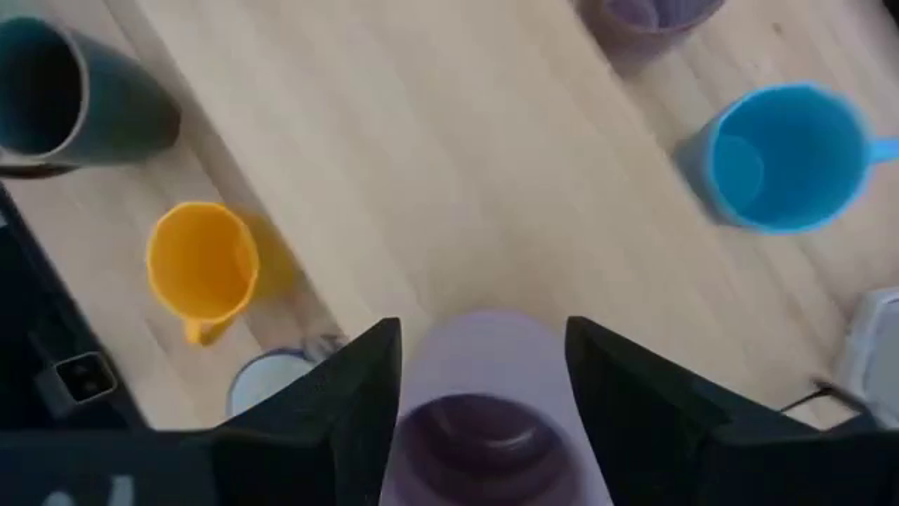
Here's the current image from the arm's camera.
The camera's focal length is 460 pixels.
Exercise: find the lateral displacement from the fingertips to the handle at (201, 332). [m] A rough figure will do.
It comes to 0.20 m to the left.
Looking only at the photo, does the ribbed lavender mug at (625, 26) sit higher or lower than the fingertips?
In the photo, the ribbed lavender mug at (625, 26) appears higher than the fingertips.
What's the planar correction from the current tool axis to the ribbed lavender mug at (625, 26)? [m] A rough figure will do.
Move 0.10 m to the right and 0.09 m up.
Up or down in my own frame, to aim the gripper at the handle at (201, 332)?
In the end effector's frame, pointing straight at the handle at (201, 332) requires the gripper to move down.
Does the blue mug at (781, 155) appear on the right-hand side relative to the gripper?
Yes
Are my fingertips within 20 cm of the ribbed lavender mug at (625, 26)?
No
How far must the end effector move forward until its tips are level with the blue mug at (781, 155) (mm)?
Around 235 mm forward.
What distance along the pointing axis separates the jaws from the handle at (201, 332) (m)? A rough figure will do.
Estimated 0.21 m.
